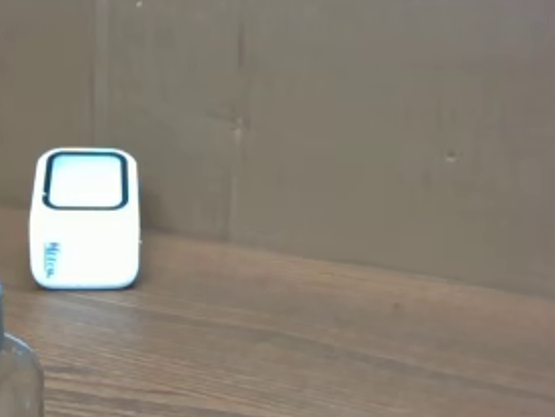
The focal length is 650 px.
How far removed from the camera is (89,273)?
0.522 m

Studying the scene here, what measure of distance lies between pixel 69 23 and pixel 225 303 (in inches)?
12.39

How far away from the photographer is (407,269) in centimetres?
63.3

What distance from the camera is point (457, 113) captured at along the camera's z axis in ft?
1.910

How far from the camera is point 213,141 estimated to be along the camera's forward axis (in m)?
0.631

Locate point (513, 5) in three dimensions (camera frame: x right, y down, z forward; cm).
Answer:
(18.3, -15.8, 54.8)

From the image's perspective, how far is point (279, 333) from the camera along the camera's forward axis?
0.498m

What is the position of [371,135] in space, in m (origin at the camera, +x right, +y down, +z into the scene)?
(0.082, -0.064, 0.601)

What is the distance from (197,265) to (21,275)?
15.9 centimetres

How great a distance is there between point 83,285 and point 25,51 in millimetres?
267

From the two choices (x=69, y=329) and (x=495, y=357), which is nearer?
(x=69, y=329)

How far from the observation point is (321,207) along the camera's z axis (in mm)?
631

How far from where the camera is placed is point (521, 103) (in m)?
0.570

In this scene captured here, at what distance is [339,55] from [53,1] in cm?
27.8

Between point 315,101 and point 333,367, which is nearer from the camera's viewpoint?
point 333,367

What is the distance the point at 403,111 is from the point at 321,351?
230 mm

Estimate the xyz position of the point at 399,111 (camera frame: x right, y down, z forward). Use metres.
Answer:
(0.104, -0.083, 0.590)

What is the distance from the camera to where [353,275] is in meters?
0.613

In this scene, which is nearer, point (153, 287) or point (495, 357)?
point (495, 357)

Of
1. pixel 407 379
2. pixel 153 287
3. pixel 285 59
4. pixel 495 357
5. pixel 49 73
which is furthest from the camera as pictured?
pixel 49 73

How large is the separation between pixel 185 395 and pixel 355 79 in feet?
1.045

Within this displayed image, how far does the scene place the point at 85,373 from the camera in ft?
1.376

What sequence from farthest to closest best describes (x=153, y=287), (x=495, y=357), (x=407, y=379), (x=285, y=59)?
(x=285, y=59) → (x=153, y=287) → (x=495, y=357) → (x=407, y=379)
